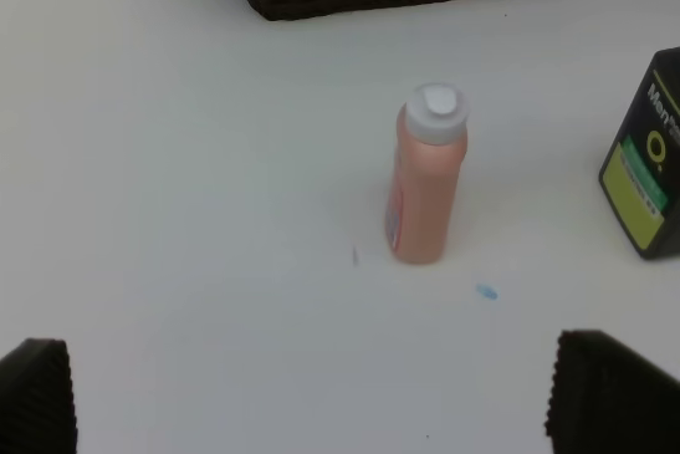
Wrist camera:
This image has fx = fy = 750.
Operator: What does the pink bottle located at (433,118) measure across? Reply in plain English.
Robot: roughly 3.1 cm
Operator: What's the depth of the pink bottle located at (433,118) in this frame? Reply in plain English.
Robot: I'd estimate 33.9 cm.
